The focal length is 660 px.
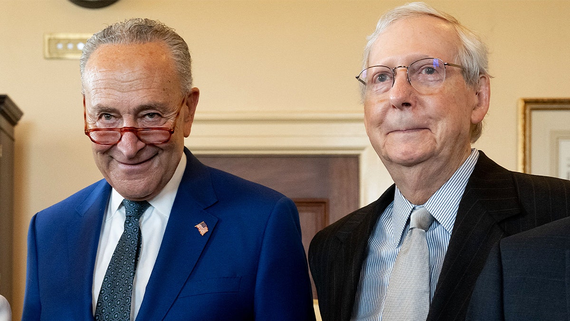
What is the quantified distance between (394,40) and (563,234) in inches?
27.9

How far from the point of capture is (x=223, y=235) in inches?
63.1

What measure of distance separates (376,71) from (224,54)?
6.33 feet

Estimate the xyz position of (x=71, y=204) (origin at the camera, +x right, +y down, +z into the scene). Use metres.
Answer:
(-0.58, 0.12, 1.77)

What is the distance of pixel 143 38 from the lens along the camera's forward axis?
1.55m

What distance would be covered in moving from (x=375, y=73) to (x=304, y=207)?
6.43ft

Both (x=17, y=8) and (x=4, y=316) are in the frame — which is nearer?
(x=4, y=316)

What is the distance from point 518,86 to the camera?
3.39 metres

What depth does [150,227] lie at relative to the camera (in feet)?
5.32

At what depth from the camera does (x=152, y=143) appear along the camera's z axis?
1521 mm

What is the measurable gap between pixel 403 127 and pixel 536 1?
229 centimetres

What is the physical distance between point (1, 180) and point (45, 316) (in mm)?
1645

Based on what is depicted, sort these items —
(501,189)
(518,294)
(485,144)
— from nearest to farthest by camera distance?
(518,294)
(501,189)
(485,144)

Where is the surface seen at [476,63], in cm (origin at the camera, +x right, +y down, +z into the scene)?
(47, -24, 160)

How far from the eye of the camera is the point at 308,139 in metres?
3.44

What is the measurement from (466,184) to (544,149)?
204 centimetres

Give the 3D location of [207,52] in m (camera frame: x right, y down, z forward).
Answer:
(-0.41, -0.56, 3.43)

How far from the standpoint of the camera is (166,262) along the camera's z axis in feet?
5.03

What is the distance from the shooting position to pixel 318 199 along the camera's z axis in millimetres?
3514

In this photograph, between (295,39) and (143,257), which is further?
(295,39)

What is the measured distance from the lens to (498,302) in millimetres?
1055

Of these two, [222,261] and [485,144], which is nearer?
[222,261]

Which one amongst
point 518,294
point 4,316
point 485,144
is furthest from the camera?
point 485,144
